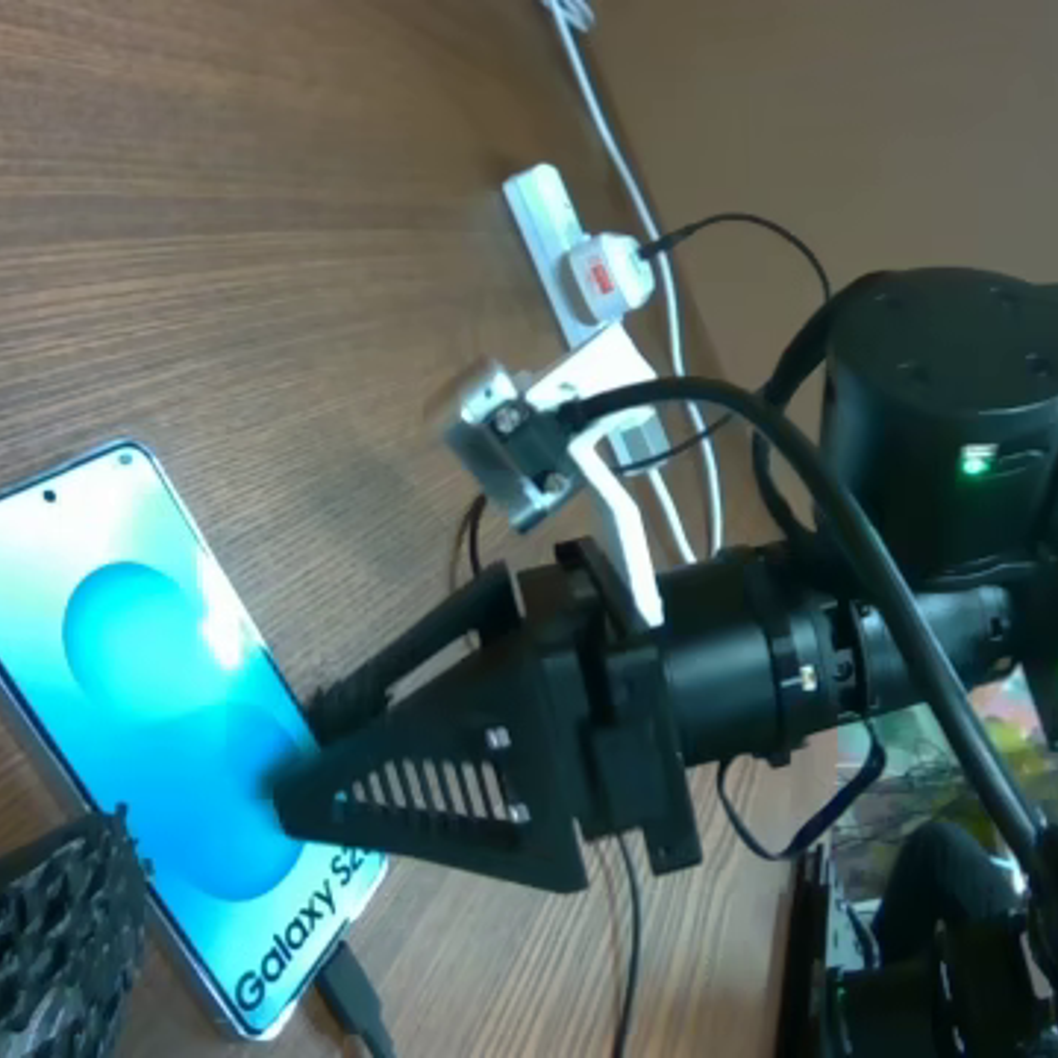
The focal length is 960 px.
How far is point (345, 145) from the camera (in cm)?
42.7
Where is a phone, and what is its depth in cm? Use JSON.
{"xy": [77, 589], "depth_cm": 22.6}
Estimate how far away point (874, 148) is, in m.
0.866
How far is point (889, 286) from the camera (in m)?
0.221
